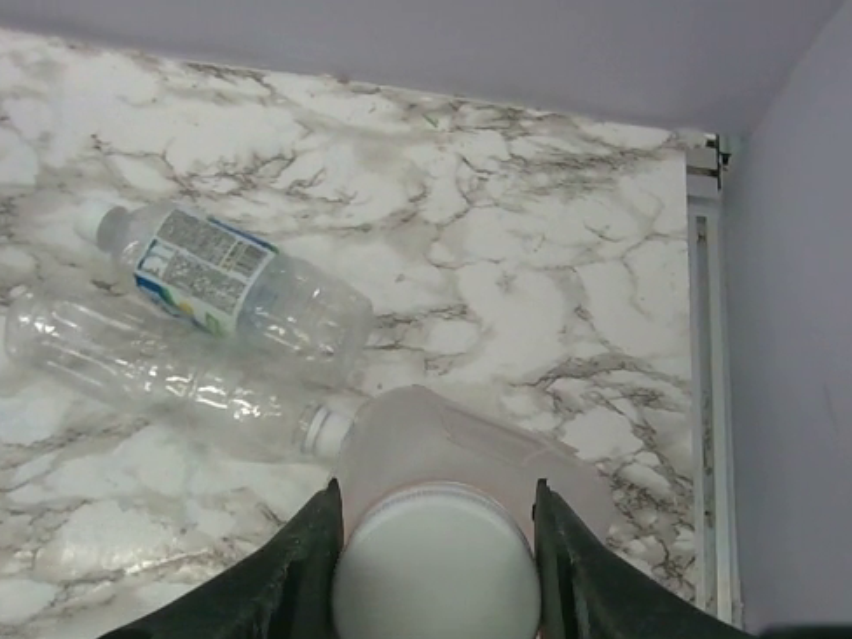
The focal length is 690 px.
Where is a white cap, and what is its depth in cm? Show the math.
Pixel: (437, 585)
Edge pixels: (332, 596), (540, 596)
Size in the image = 540 − 332 = 208 px
Actual size ≈ 3.8 cm
Depth = focal length × actual size ÷ size in the image = 690 × 3.8 ÷ 208 = 12.6 cm
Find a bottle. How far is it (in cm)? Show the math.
Pixel: (208, 271)
Edge pixels: (82, 207), (361, 349)
Size in the image = √((361 − 82)² + (349 − 207)²) = 313 px
Actual size ≈ 20.1 cm
Depth = focal length × actual size ÷ size in the image = 690 × 20.1 ÷ 313 = 44.3 cm
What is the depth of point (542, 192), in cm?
54.0
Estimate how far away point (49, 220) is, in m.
0.483
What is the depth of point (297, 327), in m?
0.422
